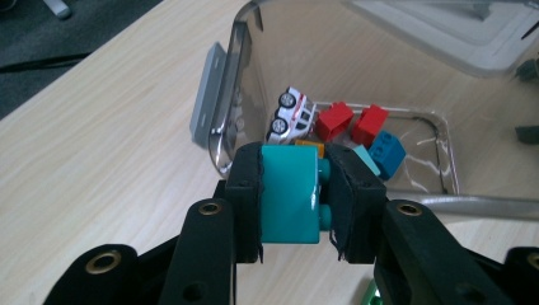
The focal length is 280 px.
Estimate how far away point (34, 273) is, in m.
0.269
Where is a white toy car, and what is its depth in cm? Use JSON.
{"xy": [291, 115], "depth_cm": 26.9}
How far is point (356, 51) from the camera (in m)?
0.352
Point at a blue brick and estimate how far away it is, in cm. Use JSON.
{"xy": [388, 153], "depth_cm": 25.9}
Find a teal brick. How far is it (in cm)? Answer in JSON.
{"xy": [289, 193], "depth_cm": 8.7}
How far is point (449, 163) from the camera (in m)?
0.286
